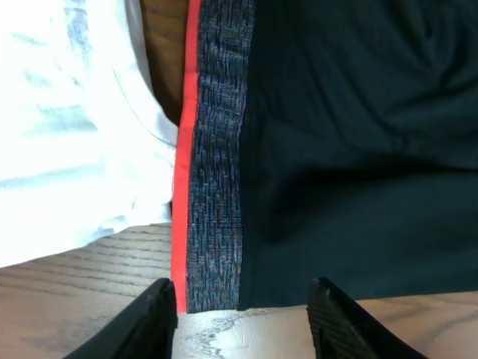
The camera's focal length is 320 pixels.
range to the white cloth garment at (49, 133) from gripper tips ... 141 millimetres
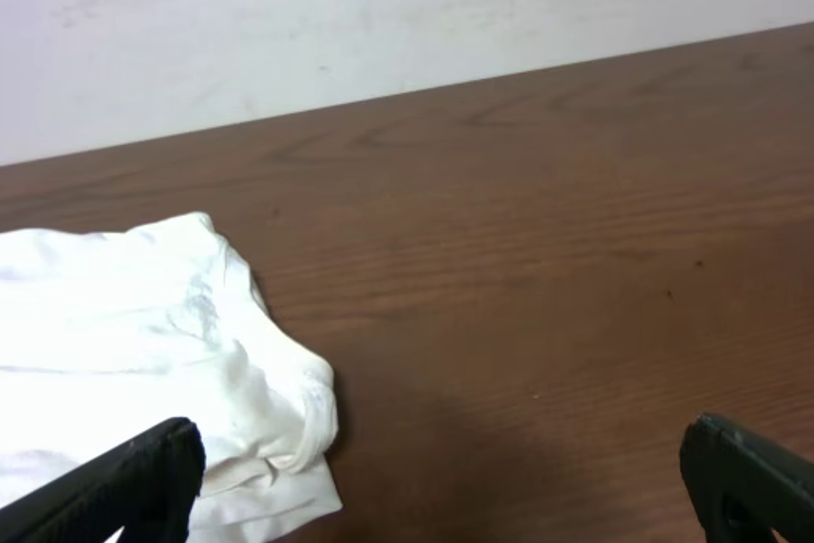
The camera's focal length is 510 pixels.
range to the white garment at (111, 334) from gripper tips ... 218 millimetres
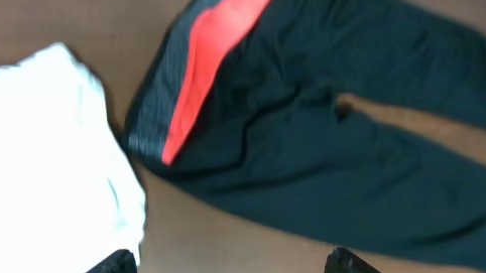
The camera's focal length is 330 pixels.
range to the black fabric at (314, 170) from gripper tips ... 308 millimetres
